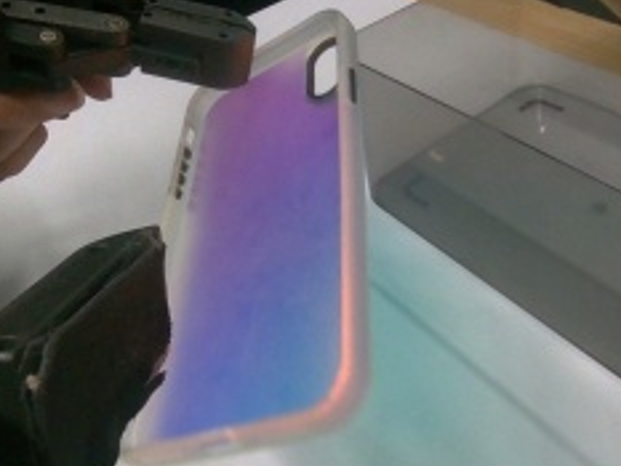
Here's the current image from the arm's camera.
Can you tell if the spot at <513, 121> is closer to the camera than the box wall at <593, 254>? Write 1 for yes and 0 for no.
0
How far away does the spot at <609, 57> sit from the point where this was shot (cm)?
35.3 cm
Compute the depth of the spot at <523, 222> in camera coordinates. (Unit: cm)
23.5 cm
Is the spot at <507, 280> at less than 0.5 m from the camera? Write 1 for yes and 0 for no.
1
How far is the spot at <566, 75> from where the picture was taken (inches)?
15.5 in
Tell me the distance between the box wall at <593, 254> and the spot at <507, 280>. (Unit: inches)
2.5 in
